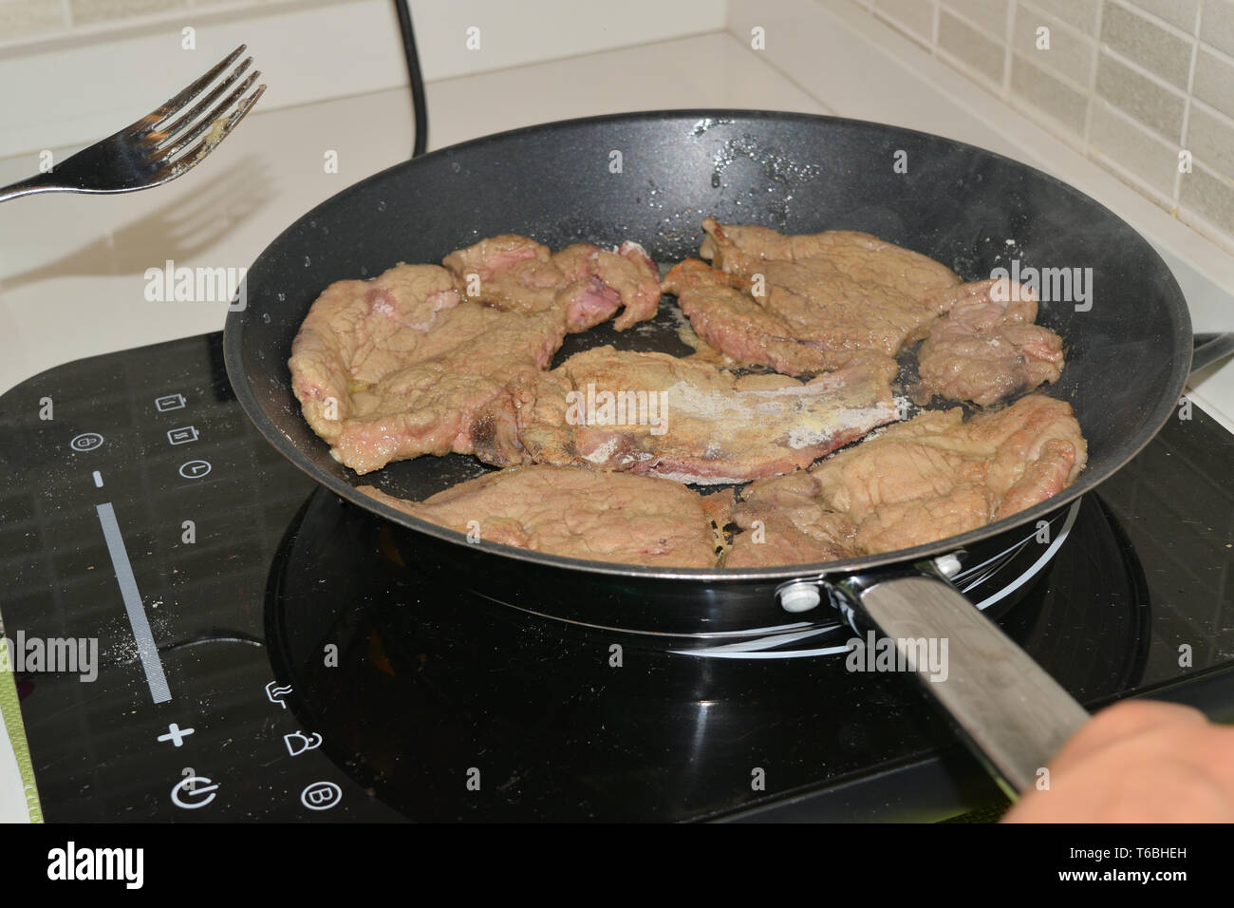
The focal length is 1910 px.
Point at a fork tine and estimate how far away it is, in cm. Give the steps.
Position in the image: (185, 94)
Opposite edges: (132, 131), (246, 46)
Apparent size = √((246 - 132)² + (131 - 46)²) = 142 px
Real size ≈ 4.6 cm
Distance = focal length · real size / apparent size = 1910 · 4.6 / 142 = 61.9 cm
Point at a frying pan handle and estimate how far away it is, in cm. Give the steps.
Position in the image: (970, 671)
Opposite edges: (869, 575), (1054, 752)
Apparent size = √((1054 - 869)² + (752 - 575)²) = 256 px
Real size ≈ 6.0 cm
Distance = focal length · real size / apparent size = 1910 · 6.0 / 256 = 44.8 cm
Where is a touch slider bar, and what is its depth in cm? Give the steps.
Position in the image: (132, 603)
Opposite edges: (102, 504), (164, 702)
Apparent size = √((164 - 102)² + (702 - 504)²) = 207 px
Real size ≈ 5.9 cm
Distance = focal length · real size / apparent size = 1910 · 5.9 / 207 = 54.4 cm
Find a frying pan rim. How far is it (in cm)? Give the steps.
Position in the image: (719, 576)
Opposite edges: (223, 361), (1179, 383)
Apparent size = √((1179 - 223)² + (383 - 361)²) = 956 px
Real size ≈ 24.6 cm
Distance = focal length · real size / apparent size = 1910 · 24.6 / 956 = 49.1 cm
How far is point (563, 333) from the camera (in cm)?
63.6
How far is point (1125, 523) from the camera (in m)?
0.560
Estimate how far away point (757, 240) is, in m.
0.657
